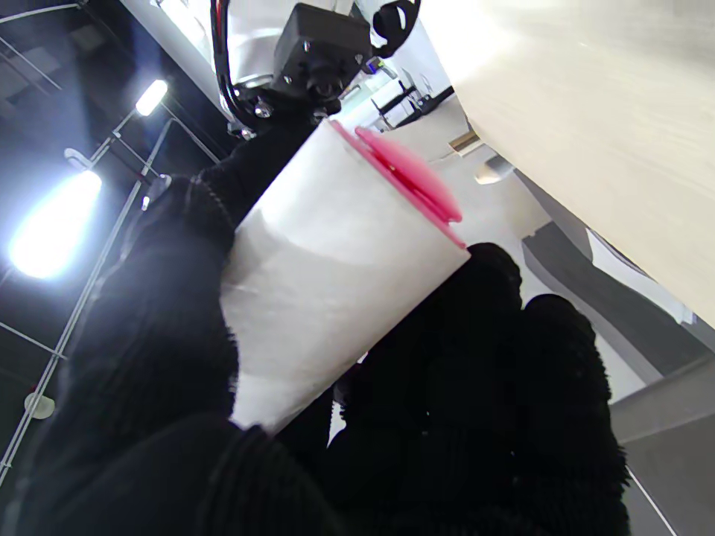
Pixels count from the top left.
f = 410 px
Query: How far does the roll near (334, 275) sit from the pink end cap near (413, 179)?
Result: 1.0 inches
Query: Any idea how far point (182, 161) is from point (13, 429)?
Result: 153.1 inches
Query: Check the photo: how much farther is point (86, 109) than the roll near (334, 275)?
Result: 153.5 inches
Query: I need to know: is point (13, 429) over 40 inches from the camera? Yes or no?
Result: yes
Query: Along the viewing direction, how far away is point (148, 45)?
Result: 202.2 inches
Query: Quick check: how far is point (215, 338) from point (148, 45)?
Result: 252.1 inches
